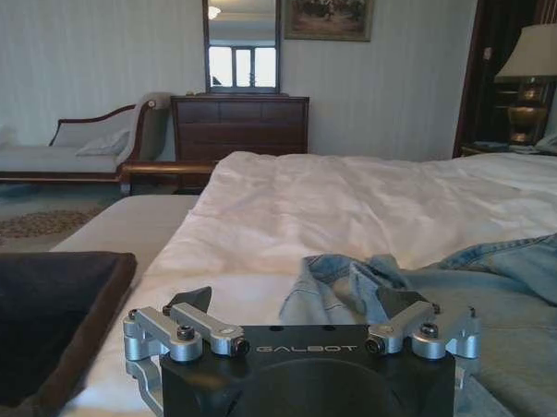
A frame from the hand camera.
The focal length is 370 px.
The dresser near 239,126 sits 3.15 m from the camera.
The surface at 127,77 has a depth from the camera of 3.44 m.
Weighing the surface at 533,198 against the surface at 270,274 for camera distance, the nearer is the surface at 270,274.
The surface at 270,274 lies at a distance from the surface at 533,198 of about 0.87 m.
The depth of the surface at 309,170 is 1.39 m.
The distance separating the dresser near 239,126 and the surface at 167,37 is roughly 1.14 m.
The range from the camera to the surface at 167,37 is 3.36 m.
